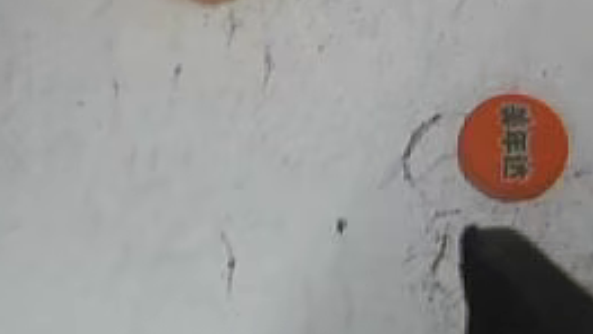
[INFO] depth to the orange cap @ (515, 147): 30.5 centimetres
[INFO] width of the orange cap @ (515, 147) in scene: 2.9 centimetres
